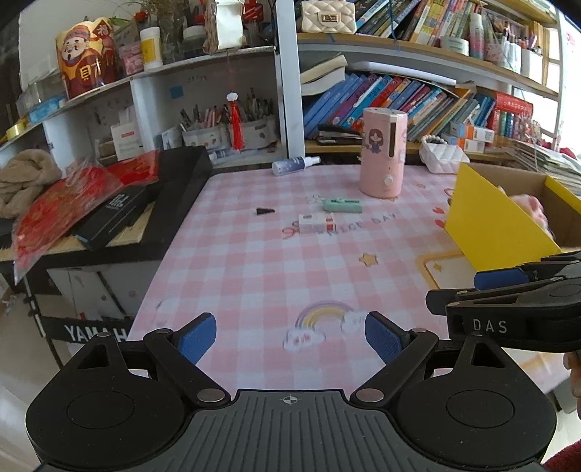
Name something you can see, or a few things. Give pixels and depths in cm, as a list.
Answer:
- pink checked table [254, 269]: 35.4 cm
- pink humidifier [382, 153]: 44.0 cm
- small black wedge [265, 211]: 46.9 cm
- yellow cardboard box [498, 225]: 26.3 cm
- black keyboard [171, 196]: 48.4 cm
- spray bottle [295, 165]: 60.2 cm

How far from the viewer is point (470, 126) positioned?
0.603 meters

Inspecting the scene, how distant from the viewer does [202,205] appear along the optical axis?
515mm

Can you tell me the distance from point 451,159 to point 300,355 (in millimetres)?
602

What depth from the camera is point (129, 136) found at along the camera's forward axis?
0.654 metres

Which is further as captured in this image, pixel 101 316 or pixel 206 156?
pixel 101 316

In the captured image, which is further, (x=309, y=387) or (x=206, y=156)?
(x=206, y=156)

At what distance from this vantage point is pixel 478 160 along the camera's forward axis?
662 mm

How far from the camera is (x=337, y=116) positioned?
656 mm

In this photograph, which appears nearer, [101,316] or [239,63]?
[239,63]

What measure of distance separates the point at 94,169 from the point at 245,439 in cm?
79.2

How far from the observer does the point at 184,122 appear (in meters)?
0.747

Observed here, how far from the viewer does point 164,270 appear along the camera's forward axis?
0.361 metres

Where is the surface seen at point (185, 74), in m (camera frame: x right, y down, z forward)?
(-0.360, -0.597, 0.729)

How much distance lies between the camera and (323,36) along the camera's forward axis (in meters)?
0.466

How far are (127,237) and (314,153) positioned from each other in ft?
1.577

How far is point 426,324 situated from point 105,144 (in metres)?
1.010

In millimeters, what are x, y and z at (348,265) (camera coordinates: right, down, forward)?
(73, 19, 348)
